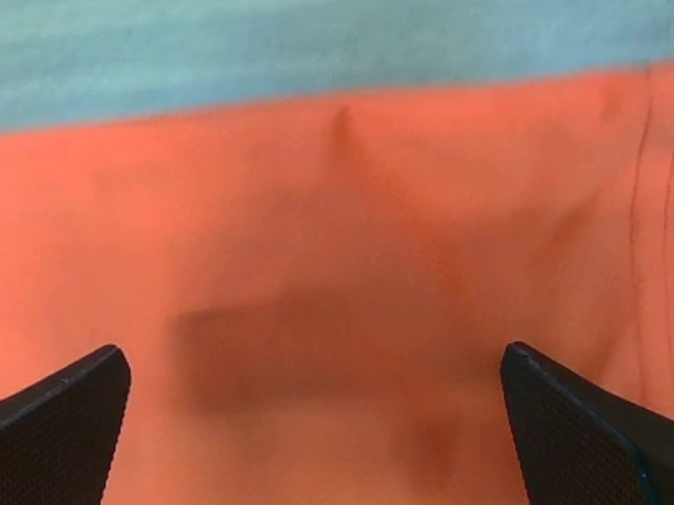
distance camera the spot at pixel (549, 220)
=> The camera is separated from the spot at pixel (549, 220) by 0.149 metres.
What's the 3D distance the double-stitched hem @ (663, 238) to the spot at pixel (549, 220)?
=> A string stretched from the double-stitched hem @ (663, 238) to the spot at pixel (549, 220) would measure 0.026 metres.
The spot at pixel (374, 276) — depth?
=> The spot at pixel (374, 276) sits 0.157 metres from the camera.
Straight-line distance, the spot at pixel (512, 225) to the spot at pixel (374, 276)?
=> The segment joining the spot at pixel (512, 225) and the spot at pixel (374, 276) has a length of 0.035 metres.
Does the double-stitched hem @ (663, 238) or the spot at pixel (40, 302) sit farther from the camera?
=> Depth comparison of the double-stitched hem @ (663, 238) and the spot at pixel (40, 302): the farther is the spot at pixel (40, 302).
